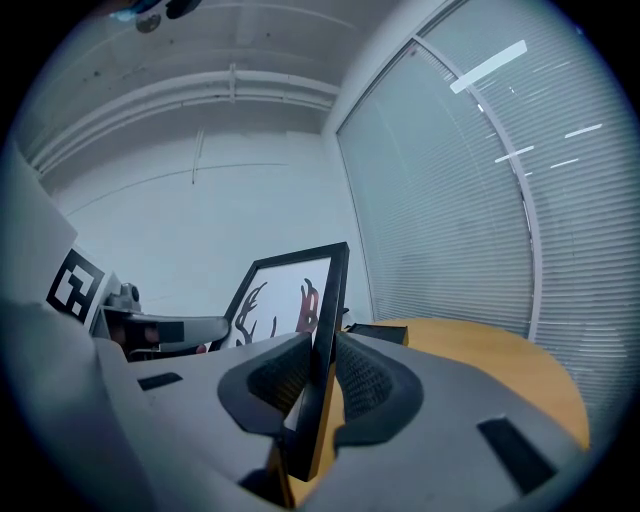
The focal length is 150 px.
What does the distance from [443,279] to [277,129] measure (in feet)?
7.011

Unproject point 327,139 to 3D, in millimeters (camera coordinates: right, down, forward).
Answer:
(69, -1372, 1510)

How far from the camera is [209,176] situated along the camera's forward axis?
1.136 m

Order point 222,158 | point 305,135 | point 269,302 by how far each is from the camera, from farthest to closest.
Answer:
point 305,135, point 222,158, point 269,302

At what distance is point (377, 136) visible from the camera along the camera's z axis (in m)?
0.934

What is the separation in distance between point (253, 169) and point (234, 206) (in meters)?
0.431

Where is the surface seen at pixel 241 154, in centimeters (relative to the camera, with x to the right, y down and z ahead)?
(-81.2, -103.9, 125.9)

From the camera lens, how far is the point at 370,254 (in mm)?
1275

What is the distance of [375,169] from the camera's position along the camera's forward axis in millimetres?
1040

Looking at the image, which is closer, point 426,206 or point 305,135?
point 426,206

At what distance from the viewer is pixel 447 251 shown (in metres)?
0.680

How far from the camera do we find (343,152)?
53.03 inches

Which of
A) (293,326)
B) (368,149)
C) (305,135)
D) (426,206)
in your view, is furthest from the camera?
(305,135)

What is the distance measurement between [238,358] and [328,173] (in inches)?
71.79

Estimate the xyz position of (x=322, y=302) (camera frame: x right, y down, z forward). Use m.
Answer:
(0.001, 0.039, 0.127)

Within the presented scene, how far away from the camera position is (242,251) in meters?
1.228

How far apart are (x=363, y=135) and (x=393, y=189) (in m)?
0.590

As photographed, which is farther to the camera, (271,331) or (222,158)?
(222,158)

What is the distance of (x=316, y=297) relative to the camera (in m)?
0.131

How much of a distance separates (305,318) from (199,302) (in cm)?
143.4

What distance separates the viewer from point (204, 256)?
3.619ft

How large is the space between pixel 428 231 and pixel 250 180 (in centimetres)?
151.8

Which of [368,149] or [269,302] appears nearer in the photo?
[269,302]
